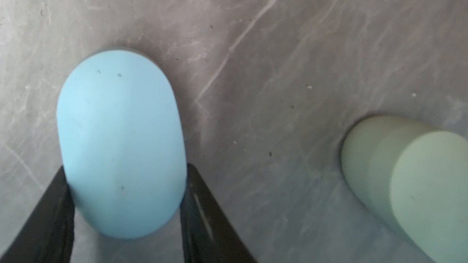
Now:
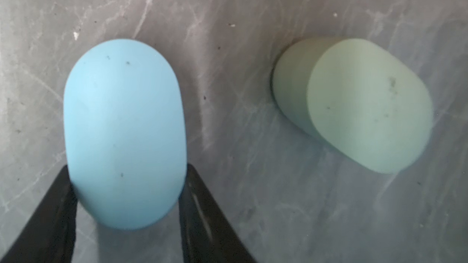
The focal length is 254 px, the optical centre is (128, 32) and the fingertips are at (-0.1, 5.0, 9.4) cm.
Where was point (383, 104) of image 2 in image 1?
out of view
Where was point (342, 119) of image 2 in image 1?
[425, 212]
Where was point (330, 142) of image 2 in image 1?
[408, 233]
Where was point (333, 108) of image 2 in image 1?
[417, 199]
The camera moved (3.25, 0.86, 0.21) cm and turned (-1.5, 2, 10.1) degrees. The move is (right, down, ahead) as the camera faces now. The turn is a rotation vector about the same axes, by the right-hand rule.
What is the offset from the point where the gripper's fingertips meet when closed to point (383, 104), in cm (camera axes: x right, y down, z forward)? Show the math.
Match in image 1: out of view, so can't triangulate
Depth by eye ≈ 9.6 cm
Right of the camera = (x − centre x) × depth / focal length = (383 − 128) × 9.6 / 254 = 9.6 cm
Down from the camera = (y − centre y) × depth / focal length = (104 − 32) × 9.6 / 254 = 2.7 cm
Offset = (right, down, depth) − fingertips = (9.6, 2.7, 9.6) − (-0.1, 5.0, 9.4) = (9.7, -2.3, 0.2) cm
Would the fingertips close on that exact spot? no
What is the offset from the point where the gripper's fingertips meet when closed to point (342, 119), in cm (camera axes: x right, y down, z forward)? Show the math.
Match in image 1: (425, 212)
Lens distortion: small
With the camera's turn undone = (425, 212) rotated by (1.5, -2, -10.1) degrees = (425, 145)
Shift in x = 425 − 342 = 83 px
Pixels from centre = 425 − 128 = 297 px
Depth = (focal length × move right − pixels from centre × move ahead) / shift = (254 × 3.25 − 297 × 0.21) / 83 = (825.5 − 62.37) / 83 = 763.13 / 83 = 9.2 cm
Right of the camera ≈ 7.8 cm
Down from the camera ≈ 3.0 cm
Offset = (right, down, depth) − fingertips = (7.8, 3.0, 9.2) − (-0.1, 5.0, 9.4) = (7.9, -2.0, -0.2) cm
Would the fingertips close on that exact spot? no
